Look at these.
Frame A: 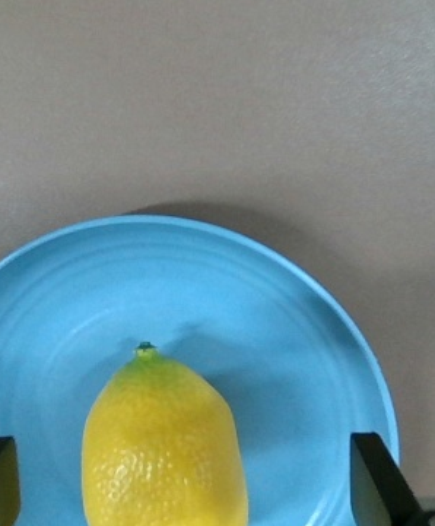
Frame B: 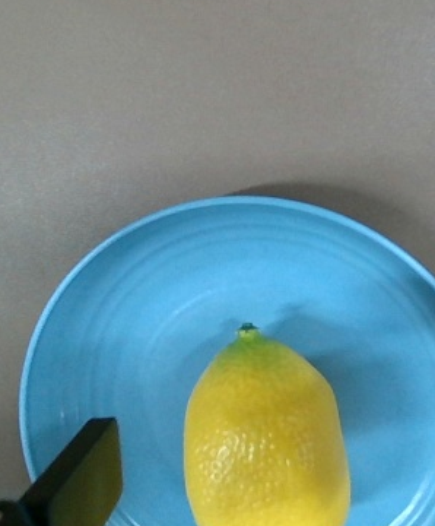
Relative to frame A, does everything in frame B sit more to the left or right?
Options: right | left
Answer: right
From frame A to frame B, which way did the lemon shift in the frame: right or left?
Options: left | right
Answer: right
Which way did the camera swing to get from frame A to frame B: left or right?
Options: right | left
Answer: left
